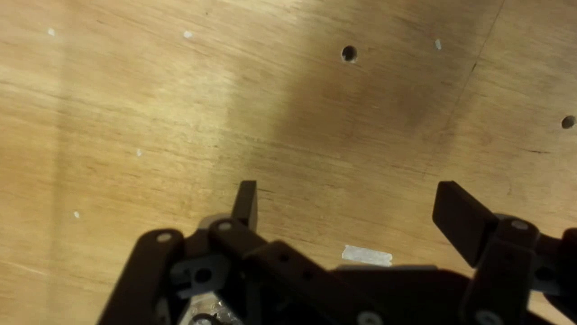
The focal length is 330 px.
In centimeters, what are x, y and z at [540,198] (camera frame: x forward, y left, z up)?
(24.3, -18.5, -2.6)

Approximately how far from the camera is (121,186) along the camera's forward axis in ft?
0.788

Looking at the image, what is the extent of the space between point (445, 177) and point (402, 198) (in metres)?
0.033

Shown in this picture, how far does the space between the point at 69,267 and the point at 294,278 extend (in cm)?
26.0

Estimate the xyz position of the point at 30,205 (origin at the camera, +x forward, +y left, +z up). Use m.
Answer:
(0.245, 0.191, -0.031)

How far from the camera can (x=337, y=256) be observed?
0.864 ft

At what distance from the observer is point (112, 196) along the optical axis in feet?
0.797

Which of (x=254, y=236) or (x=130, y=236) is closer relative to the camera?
(x=254, y=236)

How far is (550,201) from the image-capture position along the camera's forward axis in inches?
9.61

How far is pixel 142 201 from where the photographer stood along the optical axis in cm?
24.4

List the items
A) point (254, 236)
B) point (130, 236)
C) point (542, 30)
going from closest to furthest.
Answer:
point (254, 236) → point (542, 30) → point (130, 236)

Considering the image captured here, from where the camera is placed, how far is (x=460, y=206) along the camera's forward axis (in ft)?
0.453

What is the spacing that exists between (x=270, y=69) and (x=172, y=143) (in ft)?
0.277

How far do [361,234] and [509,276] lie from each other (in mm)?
175

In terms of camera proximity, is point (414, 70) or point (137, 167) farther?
point (137, 167)

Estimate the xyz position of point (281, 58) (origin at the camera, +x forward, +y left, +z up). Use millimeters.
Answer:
(212, 5, 67)

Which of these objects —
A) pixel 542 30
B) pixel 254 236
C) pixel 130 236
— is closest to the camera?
pixel 254 236

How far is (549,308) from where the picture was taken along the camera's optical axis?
0.275 metres

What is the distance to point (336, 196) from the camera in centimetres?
24.5

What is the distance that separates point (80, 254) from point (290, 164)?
181 millimetres

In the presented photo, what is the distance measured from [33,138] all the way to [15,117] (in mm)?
17

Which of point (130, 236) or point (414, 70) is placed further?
point (130, 236)

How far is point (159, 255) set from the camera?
0.319ft
